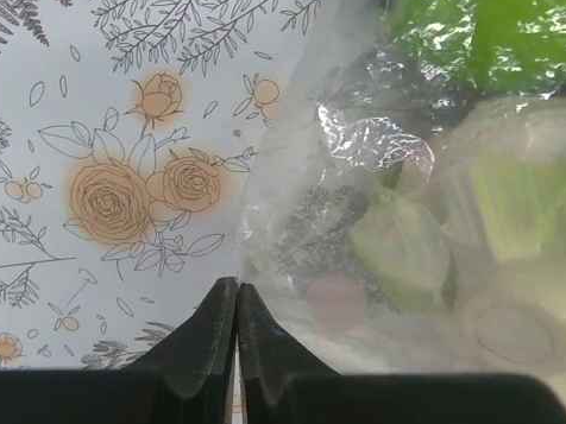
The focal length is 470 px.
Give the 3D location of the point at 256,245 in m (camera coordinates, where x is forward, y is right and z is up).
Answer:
(0.212, -0.012, -0.015)

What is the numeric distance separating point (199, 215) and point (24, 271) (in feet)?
0.333

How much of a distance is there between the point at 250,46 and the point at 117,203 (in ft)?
0.305

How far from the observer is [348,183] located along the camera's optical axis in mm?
186

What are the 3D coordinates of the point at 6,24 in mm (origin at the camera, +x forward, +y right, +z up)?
(187, -115, 78)

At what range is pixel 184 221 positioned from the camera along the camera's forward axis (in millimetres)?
215

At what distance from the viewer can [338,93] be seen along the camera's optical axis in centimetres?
18.1

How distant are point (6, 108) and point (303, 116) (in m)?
0.132

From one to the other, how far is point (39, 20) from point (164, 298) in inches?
5.38

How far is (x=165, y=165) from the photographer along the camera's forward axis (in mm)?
206

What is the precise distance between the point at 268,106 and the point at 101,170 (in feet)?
0.267

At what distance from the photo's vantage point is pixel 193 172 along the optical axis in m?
0.206

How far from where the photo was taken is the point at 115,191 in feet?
0.693

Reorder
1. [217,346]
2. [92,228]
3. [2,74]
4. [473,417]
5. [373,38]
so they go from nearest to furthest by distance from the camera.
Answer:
[473,417]
[217,346]
[373,38]
[2,74]
[92,228]

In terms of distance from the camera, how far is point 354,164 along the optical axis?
18.4cm

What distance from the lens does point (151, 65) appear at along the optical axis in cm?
19.0

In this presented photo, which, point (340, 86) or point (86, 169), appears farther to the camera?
point (86, 169)

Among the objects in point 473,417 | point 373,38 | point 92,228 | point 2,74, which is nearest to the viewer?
point 473,417

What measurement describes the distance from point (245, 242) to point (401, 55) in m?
0.101

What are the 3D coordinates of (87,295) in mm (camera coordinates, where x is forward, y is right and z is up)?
(233, -102, -43)

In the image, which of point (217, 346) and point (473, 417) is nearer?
point (473, 417)

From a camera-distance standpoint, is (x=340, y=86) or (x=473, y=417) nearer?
(x=473, y=417)

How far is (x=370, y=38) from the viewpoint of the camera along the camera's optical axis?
0.172m
